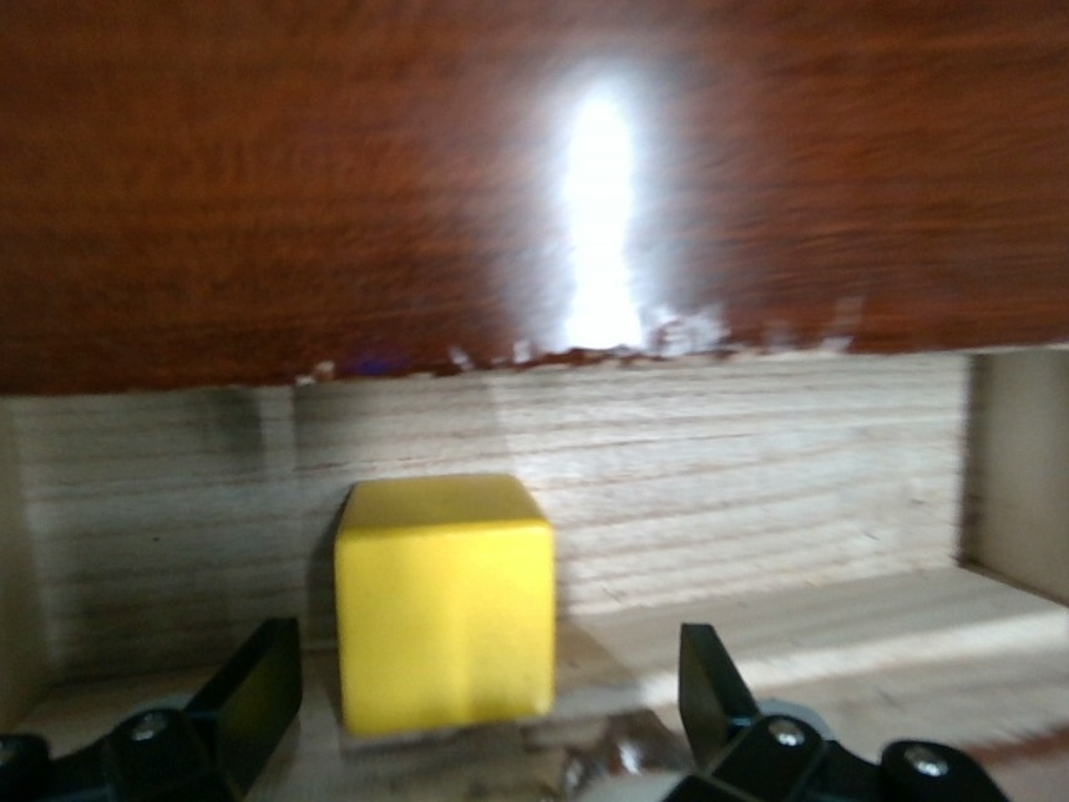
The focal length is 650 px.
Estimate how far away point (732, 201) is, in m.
0.123
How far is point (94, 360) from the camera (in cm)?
10.4
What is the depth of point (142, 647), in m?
0.188
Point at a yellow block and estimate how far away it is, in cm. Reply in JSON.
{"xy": [443, 558], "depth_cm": 15.2}
